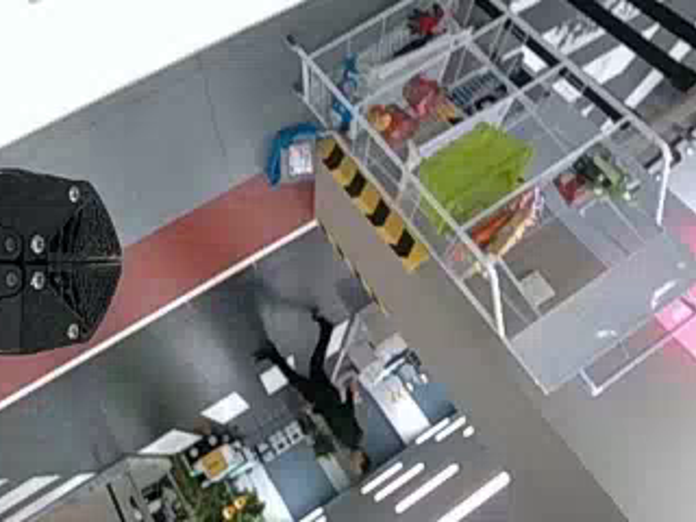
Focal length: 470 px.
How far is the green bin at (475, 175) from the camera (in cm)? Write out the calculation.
Physical size ≈ 33.5 cm
Edge pixels: (436, 196), (523, 141)
Apparent size = sqrt((523 - 436)^2 + (196 - 141)^2) = 103 px
Distance from the camera = focal length * physical size / apparent size = 470 * 33.5 / 103 = 152.9 cm
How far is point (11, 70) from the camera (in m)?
0.414
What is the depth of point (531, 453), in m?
2.091
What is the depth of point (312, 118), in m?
2.199
